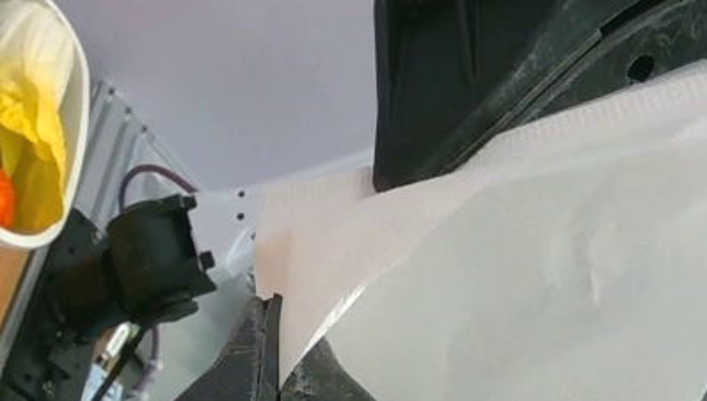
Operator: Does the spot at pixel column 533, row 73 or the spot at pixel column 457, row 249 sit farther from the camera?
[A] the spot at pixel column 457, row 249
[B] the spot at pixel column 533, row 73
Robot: B
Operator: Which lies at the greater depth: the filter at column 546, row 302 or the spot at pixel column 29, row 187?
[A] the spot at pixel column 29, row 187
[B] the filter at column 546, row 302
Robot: A
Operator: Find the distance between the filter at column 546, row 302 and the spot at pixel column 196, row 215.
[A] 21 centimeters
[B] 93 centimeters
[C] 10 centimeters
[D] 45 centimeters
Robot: D
